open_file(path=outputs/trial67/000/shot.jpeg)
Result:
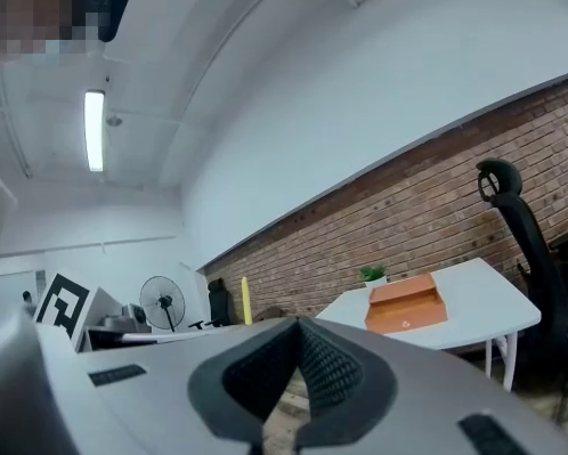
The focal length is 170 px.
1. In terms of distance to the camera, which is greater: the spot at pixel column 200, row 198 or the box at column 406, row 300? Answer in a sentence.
The spot at pixel column 200, row 198 is farther.
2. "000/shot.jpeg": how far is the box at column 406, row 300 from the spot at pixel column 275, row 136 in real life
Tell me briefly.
Just about 150 cm.
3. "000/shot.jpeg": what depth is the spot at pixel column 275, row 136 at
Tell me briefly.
Estimated at 142 cm.
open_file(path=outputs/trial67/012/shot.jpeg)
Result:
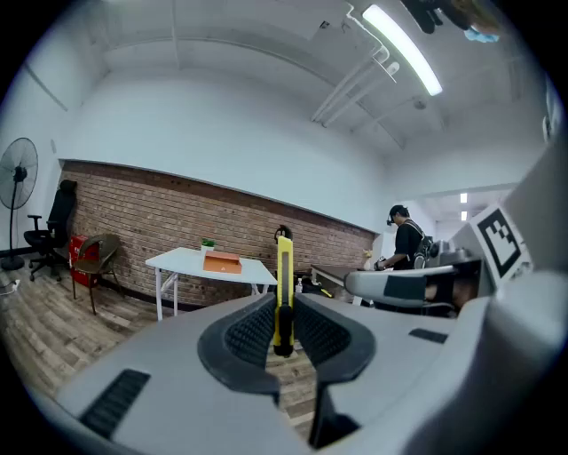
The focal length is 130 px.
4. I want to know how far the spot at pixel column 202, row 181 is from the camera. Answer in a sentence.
It's roughly 121 cm from the lens.
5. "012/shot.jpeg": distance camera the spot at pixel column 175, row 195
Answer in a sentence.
It's 118 cm away.
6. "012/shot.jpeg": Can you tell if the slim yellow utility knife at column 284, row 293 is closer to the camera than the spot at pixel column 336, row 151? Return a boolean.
true
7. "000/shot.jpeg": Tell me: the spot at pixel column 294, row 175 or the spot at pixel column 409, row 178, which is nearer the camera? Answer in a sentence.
The spot at pixel column 409, row 178 is the nearer one.
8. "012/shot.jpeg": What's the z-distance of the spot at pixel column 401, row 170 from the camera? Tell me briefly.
212 cm.
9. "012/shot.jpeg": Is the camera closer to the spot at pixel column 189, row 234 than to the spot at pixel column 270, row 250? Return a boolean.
true
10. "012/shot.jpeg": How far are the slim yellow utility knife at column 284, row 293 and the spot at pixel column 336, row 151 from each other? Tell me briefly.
About 230 cm apart.
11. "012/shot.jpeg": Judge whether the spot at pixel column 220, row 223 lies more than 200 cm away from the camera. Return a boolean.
false
